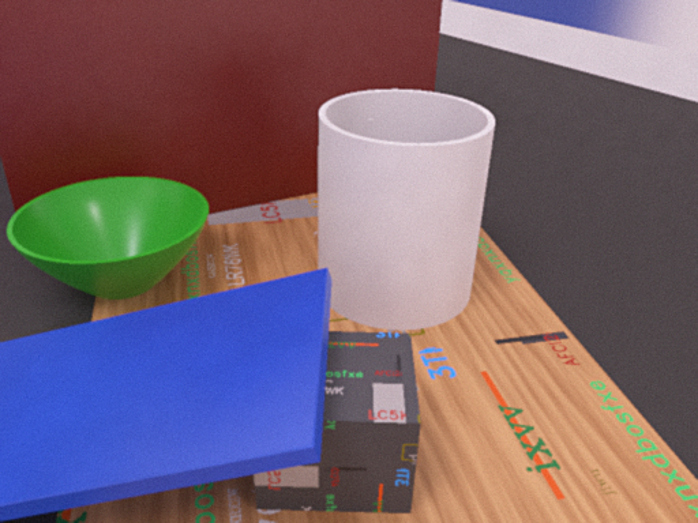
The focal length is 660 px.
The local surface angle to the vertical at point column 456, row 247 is 0 deg.
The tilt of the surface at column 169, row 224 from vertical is 39 deg.
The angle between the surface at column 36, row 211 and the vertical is 25 deg.
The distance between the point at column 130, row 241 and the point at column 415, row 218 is 17.2 cm.
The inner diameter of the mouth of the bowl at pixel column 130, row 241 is 9.2 cm.
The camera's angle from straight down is 59 deg.
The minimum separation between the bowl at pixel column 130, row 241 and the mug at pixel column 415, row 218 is 5.6 cm.
